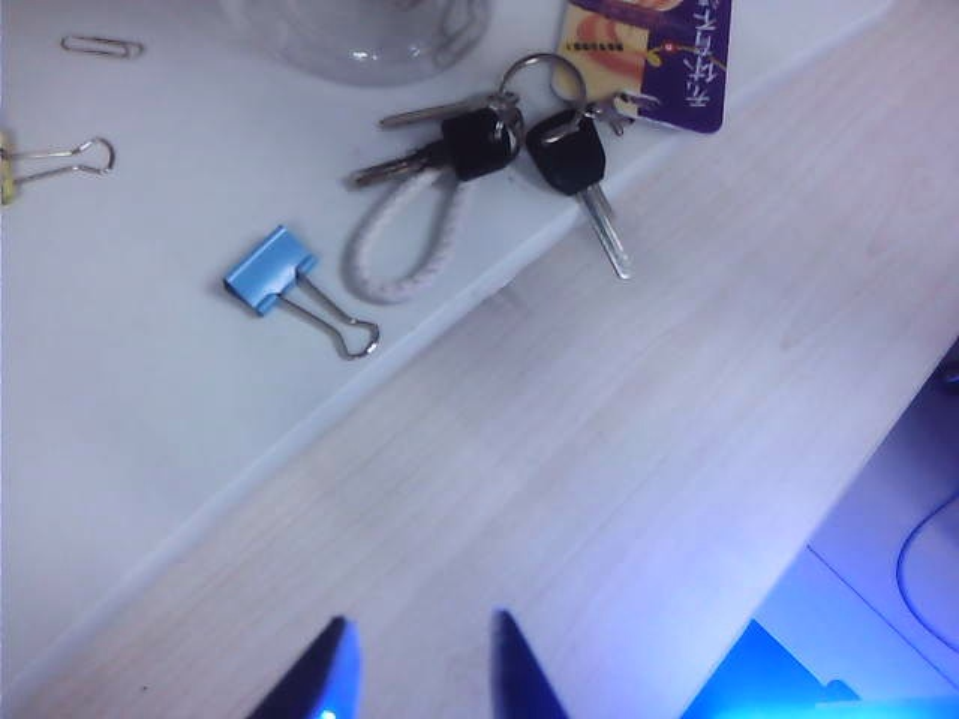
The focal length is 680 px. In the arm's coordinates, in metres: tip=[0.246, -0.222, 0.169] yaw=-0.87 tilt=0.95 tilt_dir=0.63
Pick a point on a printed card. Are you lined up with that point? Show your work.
Printed card: pixel (648, 45)
Where the gripper would land, going straight down: (413, 661)
Offset right in the picture ≈ 0.075 m
Offset up in the picture ≈ 0.223 m
Picture right, in the arm's axes = (cos(yaw), sin(yaw)) = (cos(-0.87), sin(-0.87)) = (0.645, -0.764)
Picture up, in the arm's axes = (-sin(yaw), cos(yaw)) = (0.764, 0.645)
Move = offset right · picture right + offset up · picture up = 0.075 · (0.645, -0.764) + 0.223 · (0.764, 0.645) = (0.219, 0.087) m
Target = tip + move = (0.246, -0.222) + (0.219, 0.087) = (0.465, -0.135) m
Length of the move = √(0.219² + 0.087²) = 0.236 m
Lined up (within 0.02 m)? 0.236 ≥ 0.02, so no
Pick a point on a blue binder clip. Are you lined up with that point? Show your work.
Blue binder clip: pixel (271, 270)
Where the gripper would land, going straight down: (413, 661)
Offset right in the picture ≈ -0.052 m
Offset up in the picture ≈ 0.107 m
Picture right, in the arm's axes = (cos(yaw), sin(yaw)) = (cos(-0.87), sin(-0.87)) = (0.645, -0.764)
Picture up, in the arm's axes = (-sin(yaw), cos(yaw)) = (0.764, 0.645)
Move = offset right · picture right + offset up · picture up = -0.052 · (0.645, -0.764) + 0.107 · (0.764, 0.645) = (0.048, 0.109) m
Target = tip + move = (0.246, -0.222) + (0.048, 0.109) = (0.294, -0.113) m
Length of the move = √(0.048² + 0.109²) = 0.119 m
Lined up (within 0.02 m)? 0.119 ≥ 0.02, so no
